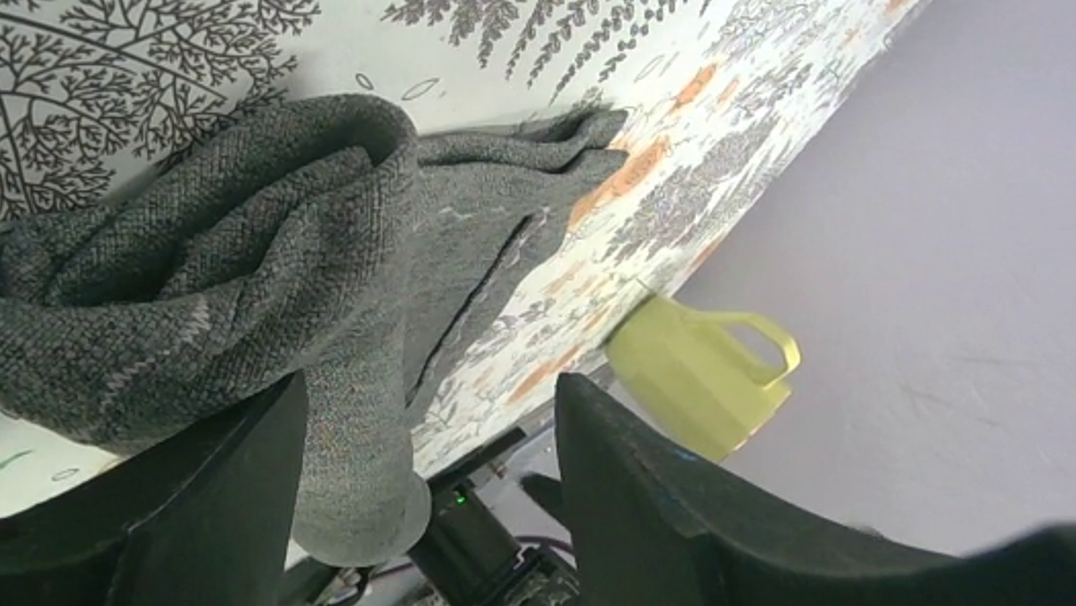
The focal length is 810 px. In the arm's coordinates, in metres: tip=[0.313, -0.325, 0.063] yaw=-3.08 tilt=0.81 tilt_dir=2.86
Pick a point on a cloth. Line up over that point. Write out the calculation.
Cloth: pixel (330, 244)
Where the gripper would land: (373, 332)
Error right in the image ≈ -0.002 m
Error up in the image ≈ 0.032 m
Image right, in the arm's axes = (cos(yaw), sin(yaw)) = (cos(-3.08), sin(-3.08)) = (-0.998, -0.062)
Image up, in the arm's axes = (-sin(yaw), cos(yaw)) = (0.062, -0.998)
Move = error right × image right + error up × image up = -0.002 × (-0.998, -0.062) + 0.032 × (0.062, -0.998) = (0.004, -0.032) m
Target = tip + move = (0.313, -0.325) + (0.004, -0.032) = (0.317, -0.357) m
Length of the move = √(0.004² + (-0.032)²) = 0.032 m
Lined up before the move (within 0.02 m)? 0.032 ≥ 0.02, so no
